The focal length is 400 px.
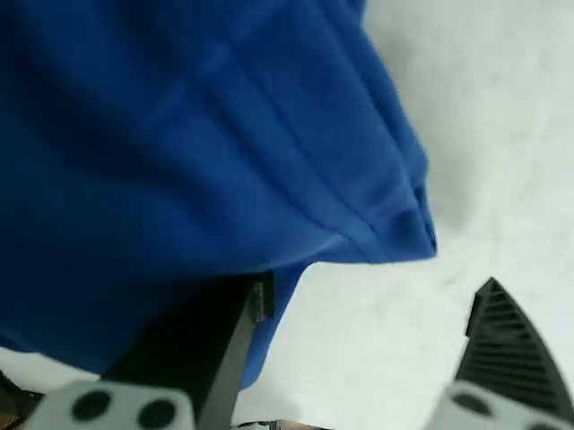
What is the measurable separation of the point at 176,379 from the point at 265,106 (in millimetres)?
60

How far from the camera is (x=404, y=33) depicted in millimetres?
80

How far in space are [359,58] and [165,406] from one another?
0.075 m

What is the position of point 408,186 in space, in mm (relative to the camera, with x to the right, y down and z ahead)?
(28, -7, 100)

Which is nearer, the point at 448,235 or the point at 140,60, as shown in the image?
the point at 140,60

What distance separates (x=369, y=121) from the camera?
3.46 inches

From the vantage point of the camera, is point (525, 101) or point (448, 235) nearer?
point (525, 101)

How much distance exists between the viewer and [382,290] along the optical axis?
0.142m

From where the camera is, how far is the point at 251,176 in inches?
3.83

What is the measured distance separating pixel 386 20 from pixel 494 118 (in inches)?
1.38

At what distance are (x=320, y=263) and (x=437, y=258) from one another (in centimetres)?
3.7

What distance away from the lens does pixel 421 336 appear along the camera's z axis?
16.3 cm

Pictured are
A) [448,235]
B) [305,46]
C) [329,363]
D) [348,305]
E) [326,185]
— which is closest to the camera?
[305,46]

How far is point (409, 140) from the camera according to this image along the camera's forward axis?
94 mm

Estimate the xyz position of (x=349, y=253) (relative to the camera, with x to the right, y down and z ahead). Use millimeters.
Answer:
(16, 12, 120)

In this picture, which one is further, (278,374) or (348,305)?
(278,374)

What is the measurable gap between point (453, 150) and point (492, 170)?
13 millimetres

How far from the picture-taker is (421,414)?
22.2 cm

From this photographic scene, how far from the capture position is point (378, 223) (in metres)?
0.109

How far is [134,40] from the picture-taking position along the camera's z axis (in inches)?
3.09

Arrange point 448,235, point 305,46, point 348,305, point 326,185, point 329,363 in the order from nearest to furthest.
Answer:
point 305,46, point 326,185, point 448,235, point 348,305, point 329,363

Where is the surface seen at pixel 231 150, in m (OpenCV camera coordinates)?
(-0.015, -0.015, 0.093)

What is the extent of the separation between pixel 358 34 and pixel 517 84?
3.7 centimetres
